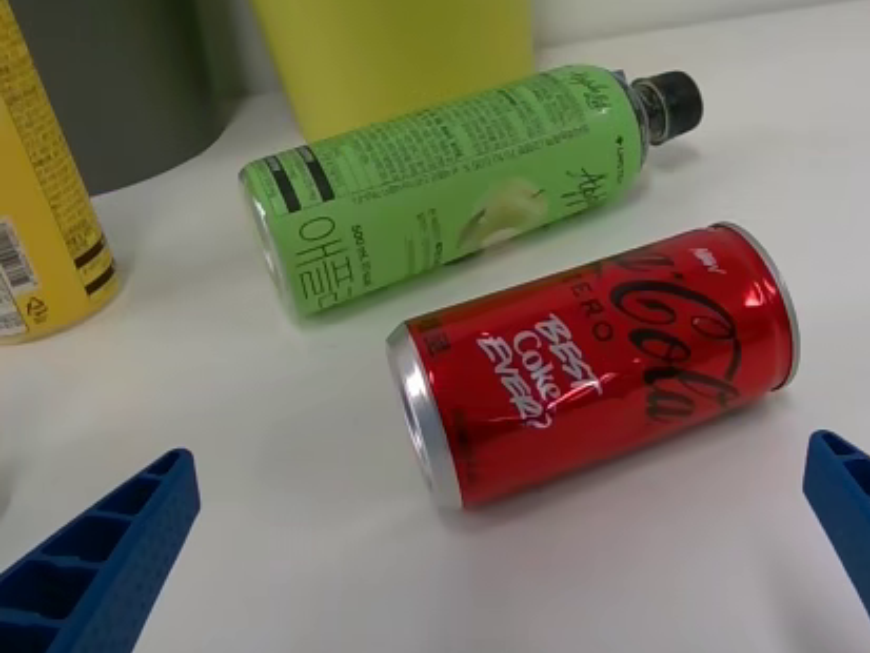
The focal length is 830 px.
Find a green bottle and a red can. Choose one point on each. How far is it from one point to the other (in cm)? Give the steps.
Green bottle: pixel (335, 220), depth ≈ 30.3 cm
Red can: pixel (489, 399), depth ≈ 20.4 cm
Gap across the image ≈ 7.3 cm
Depth gap = 30.3 - 20.4 = 9.9 cm
Total distance = sqrt(gap across the image^2 + depth gap^2) = sqrt(7.3^2 + 9.9^2) = 12.3 cm
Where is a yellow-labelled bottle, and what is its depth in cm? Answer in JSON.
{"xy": [53, 258], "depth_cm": 34.1}
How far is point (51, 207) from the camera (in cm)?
33.8
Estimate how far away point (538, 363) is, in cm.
20.9
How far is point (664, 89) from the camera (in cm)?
38.1
